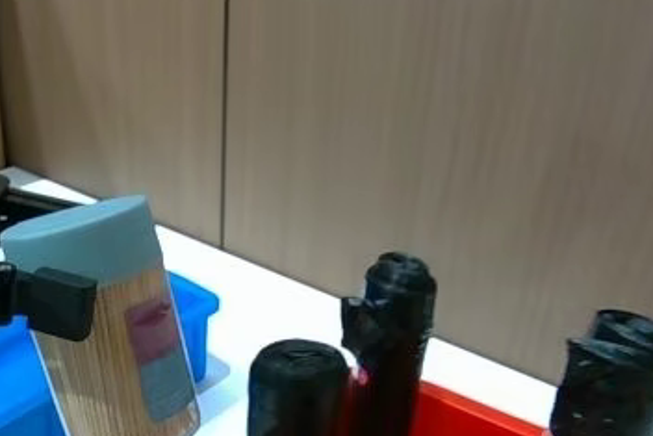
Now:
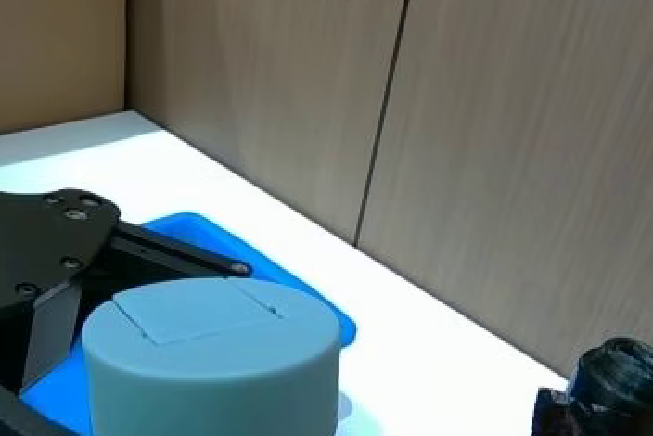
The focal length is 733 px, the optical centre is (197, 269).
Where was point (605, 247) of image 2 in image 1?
[405, 210]
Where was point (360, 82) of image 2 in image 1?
[202, 111]
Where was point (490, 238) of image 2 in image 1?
[323, 220]
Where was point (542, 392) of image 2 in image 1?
[343, 300]
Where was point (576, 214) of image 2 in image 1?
[379, 188]
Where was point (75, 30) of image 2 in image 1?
out of view
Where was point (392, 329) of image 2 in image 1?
[258, 307]
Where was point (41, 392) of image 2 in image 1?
out of view
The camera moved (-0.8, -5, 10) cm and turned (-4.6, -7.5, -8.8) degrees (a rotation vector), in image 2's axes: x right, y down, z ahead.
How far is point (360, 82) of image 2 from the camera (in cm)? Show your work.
Match in image 1: (202, 111)
Lens distortion: small
Without the rotation = (202, 111) rotated by (4.6, 7.5, 8.8) degrees = (329, 56)
Shift in x = 329 − 360 = -31 px
Pixels from centre = 329 − 197 = 132 px
Depth = (focal length × move right − pixels from centre × move ahead) ÷ shift = (733 × (-0.8) − 132 × 10) ÷ (-31) = (-586.4 − 1320) ÷ (-31) = -1906.4 ÷ (-31) = 61.5 cm
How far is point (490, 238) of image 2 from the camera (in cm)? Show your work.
Match in image 1: (323, 220)
Lens distortion: small
Without the rotation = (323, 220) rotated by (4.6, 7.5, 8.8) degrees = (437, 186)
Shift in x = 437 − 490 = -53 px
Pixels from centre = 437 − 197 = 240 px
Depth = (focal length × move right − pixels from centre × move ahead) ÷ shift = (733 × (-0.8) − 240 × 10) ÷ (-53) = (-586.4 − 2400) ÷ (-53) = -2986.4 ÷ (-53) = 56.3 cm
